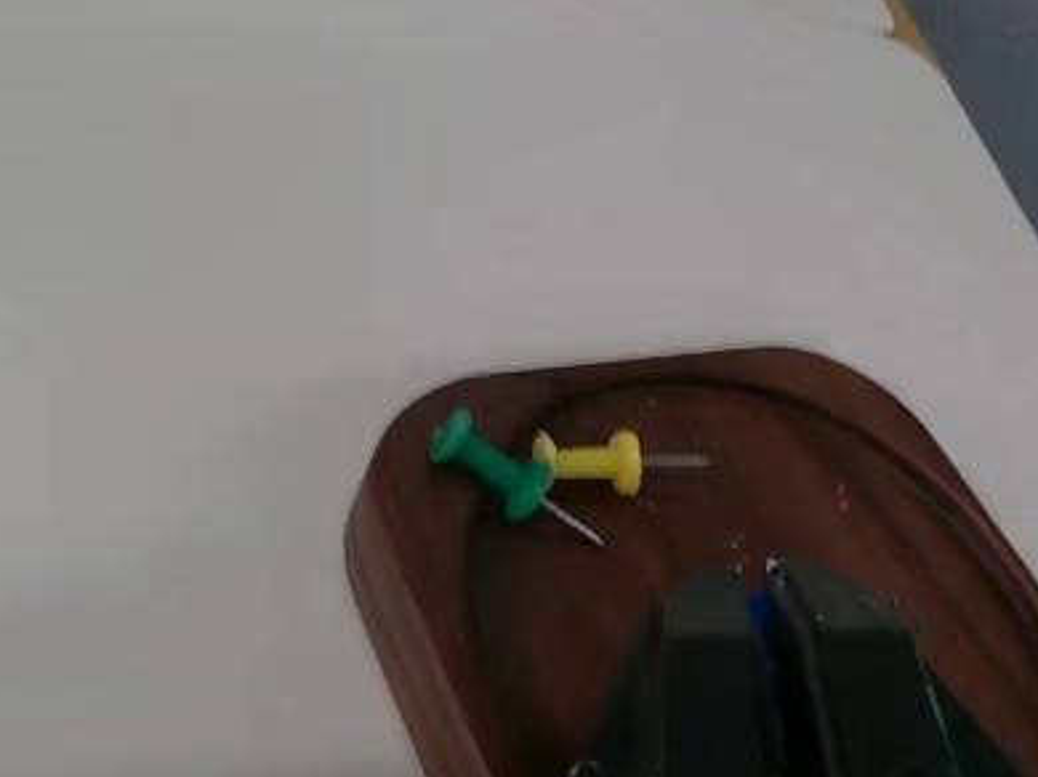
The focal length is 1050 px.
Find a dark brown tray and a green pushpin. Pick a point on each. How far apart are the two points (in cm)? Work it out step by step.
Dark brown tray: pixel (504, 623), depth ≈ 12.1 cm
Green pushpin: pixel (520, 480), depth ≈ 13.3 cm
Offset in the image plane ≈ 1.7 cm
Depth offset = 13.3 - 12.1 = 1.2 cm
Distance = sqrt(offset in the image plane^2 + depth offset^2) = sqrt(1.7^2 + 1.2^2) = 2.1 cm
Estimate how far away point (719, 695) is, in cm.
7.1
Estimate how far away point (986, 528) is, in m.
0.18
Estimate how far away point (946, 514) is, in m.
0.18
